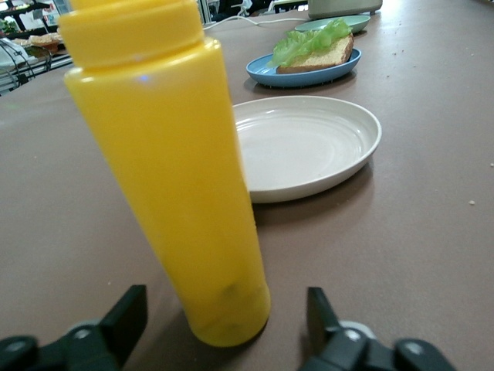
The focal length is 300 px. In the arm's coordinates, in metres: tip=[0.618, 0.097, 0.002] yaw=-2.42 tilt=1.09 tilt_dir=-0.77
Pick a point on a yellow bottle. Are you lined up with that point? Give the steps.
Yellow bottle: pixel (174, 165)
Where the gripper would land if it went straight down: (232, 304)
Offset right in the image: about 0.004 m
Offset up in the image: about -0.022 m (as if seen from straight overhead; perspective puts the point's pixel above the landing spot)
Image right, in the arm's axes = (cos(yaw), sin(yaw)) = (cos(-2.42), sin(-2.42)) = (-0.751, -0.661)
Image up, in the arm's axes = (-sin(yaw), cos(yaw)) = (0.661, -0.751)
Move = offset right * image right + offset up * image up = 0.004 * (-0.751, -0.661) + (-0.022) * (0.661, -0.751) = (-0.018, 0.014) m
Goal = tip + move = (0.618, 0.097) + (-0.018, 0.014) = (0.600, 0.111) m
Length of the move = sqrt((-0.018)^2 + 0.014^2) = 0.023 m
Lined up (within 0.02 m)? 0.023 >= 0.02, so no
